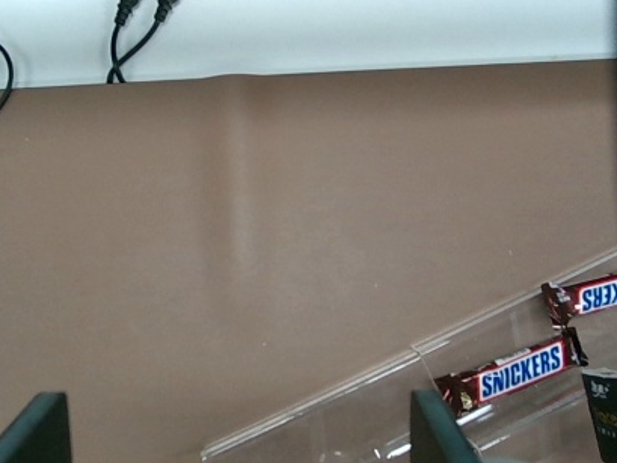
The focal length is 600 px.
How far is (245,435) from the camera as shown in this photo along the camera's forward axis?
56.6 centimetres

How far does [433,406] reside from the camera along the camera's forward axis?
0.131 m

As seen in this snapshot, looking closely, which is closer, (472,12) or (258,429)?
(258,429)

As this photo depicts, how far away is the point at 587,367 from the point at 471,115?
0.279 meters

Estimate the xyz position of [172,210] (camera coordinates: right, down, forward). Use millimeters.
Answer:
(-139, -22, 606)

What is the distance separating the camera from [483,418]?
0.563 metres

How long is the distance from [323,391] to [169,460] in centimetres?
15.4

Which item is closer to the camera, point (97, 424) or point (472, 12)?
point (97, 424)

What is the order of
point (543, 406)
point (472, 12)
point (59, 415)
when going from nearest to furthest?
point (59, 415) → point (543, 406) → point (472, 12)

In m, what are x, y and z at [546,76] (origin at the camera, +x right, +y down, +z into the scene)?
(0.266, -0.175, 0.674)

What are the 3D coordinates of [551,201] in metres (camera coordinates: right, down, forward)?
(0.247, -0.032, 0.622)

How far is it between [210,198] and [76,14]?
0.824 feet

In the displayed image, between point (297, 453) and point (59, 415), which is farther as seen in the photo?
point (297, 453)

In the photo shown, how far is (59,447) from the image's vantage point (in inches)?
5.33

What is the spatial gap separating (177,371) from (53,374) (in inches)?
4.61

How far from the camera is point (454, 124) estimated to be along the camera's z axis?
65.2cm

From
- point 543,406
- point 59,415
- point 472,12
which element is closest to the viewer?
point 59,415

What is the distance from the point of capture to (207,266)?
59.4 cm

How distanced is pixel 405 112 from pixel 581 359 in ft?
0.976

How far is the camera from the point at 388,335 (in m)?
0.588

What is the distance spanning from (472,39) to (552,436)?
410 mm

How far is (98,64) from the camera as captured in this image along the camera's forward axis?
0.635 meters

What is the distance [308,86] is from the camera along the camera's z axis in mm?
662
